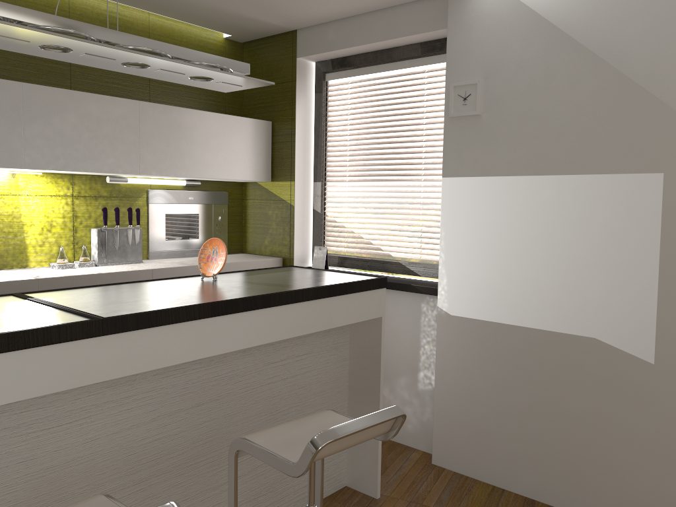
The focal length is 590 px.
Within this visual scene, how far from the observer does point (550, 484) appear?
2932mm

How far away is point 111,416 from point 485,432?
197 cm

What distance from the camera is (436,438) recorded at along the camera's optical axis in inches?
132

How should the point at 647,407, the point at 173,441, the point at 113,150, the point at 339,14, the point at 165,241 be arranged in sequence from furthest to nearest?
the point at 165,241 > the point at 339,14 > the point at 113,150 > the point at 647,407 > the point at 173,441

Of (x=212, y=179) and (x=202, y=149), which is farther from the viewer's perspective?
(x=212, y=179)

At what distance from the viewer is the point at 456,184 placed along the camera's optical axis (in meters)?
3.18

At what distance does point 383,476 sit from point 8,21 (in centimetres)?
271

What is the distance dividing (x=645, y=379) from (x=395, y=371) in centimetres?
146

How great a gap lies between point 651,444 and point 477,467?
92cm

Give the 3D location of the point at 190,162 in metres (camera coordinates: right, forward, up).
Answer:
(-0.94, 3.72, 0.58)

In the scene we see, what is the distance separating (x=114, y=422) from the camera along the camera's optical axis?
2.05m

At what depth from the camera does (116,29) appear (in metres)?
3.63

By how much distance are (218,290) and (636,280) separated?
72.5 inches

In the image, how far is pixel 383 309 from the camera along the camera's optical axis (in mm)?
2892

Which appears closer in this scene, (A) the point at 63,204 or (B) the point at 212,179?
(A) the point at 63,204

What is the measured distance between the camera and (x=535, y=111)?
288cm

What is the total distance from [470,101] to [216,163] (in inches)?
67.3

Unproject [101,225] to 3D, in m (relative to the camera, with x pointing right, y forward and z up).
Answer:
(-1.47, 3.65, 0.17)

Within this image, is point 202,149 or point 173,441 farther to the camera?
point 202,149

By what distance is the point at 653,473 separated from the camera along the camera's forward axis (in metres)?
2.62

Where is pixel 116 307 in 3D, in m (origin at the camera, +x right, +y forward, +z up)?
(-0.75, 1.98, -0.18)

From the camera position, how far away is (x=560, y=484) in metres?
2.90

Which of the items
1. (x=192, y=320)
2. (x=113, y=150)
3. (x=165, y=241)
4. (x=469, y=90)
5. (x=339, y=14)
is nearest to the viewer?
(x=192, y=320)
